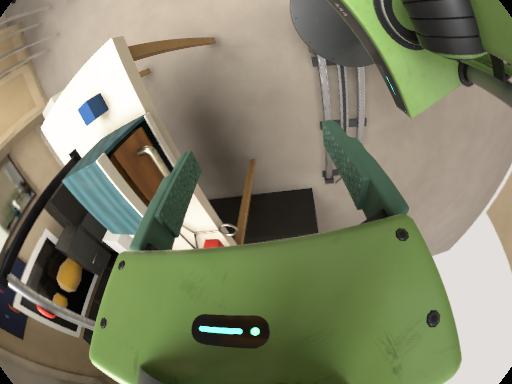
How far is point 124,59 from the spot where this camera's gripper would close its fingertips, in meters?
0.369

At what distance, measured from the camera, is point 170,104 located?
1.065 m

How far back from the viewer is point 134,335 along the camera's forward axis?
1.34 inches

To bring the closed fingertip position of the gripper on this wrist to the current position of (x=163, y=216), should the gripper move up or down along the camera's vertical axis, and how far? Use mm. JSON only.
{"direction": "down", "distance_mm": 49}

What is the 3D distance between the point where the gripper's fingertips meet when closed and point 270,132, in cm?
110.0

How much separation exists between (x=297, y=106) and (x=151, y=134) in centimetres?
91.3

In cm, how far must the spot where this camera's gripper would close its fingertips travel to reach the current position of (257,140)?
113.5

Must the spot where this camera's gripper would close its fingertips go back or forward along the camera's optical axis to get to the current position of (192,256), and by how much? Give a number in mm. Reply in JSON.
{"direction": "back", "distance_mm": 90}

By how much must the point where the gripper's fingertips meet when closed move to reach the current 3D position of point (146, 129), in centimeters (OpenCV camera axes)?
(-24.3, -10.3, 20.7)

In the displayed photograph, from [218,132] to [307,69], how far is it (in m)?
0.703

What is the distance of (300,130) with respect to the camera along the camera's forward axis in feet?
3.753

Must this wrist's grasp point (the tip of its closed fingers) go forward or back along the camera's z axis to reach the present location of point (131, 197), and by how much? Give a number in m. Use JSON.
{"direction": "forward", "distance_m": 0.132}

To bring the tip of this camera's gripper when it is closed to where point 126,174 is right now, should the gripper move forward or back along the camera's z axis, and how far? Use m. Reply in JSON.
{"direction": "forward", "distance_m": 0.137}

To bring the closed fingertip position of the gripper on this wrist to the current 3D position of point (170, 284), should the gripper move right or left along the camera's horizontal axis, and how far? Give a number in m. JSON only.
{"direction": "left", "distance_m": 0.026}

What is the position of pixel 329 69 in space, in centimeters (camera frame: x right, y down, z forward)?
(41.1, -68.5, 83.2)

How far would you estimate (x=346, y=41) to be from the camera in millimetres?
528

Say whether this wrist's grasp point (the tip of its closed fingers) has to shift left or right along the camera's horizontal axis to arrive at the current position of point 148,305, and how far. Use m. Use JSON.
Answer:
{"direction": "left", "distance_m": 0.032}

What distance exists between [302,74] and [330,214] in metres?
1.307

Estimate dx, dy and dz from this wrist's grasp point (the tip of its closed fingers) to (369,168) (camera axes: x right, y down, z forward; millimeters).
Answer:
(53, 24, -65)

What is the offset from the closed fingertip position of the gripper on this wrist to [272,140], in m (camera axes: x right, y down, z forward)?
(0.110, -0.311, 1.080)
